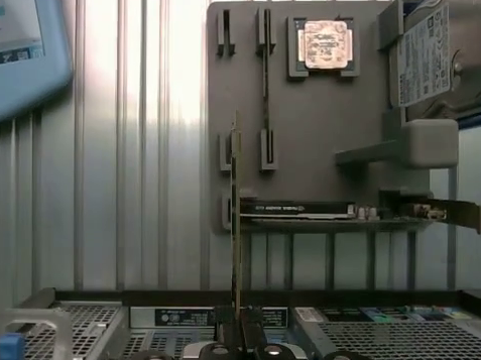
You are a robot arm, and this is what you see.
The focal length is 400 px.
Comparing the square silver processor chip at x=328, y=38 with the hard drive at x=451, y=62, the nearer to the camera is the hard drive.
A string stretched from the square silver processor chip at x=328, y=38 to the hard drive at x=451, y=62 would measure 113mm.
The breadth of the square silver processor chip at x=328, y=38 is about 42mm.
